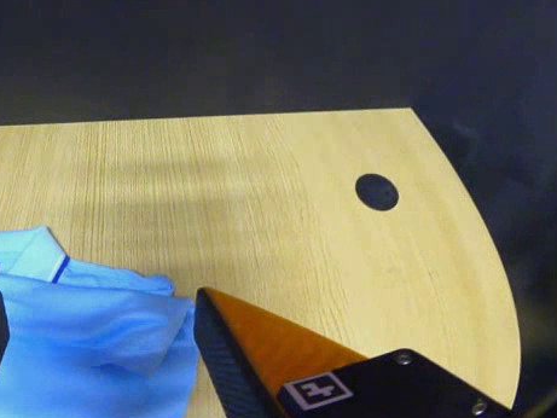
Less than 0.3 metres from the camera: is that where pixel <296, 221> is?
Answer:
Nope
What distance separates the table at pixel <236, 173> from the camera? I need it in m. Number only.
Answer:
0.402
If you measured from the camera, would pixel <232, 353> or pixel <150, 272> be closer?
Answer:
pixel <232, 353>
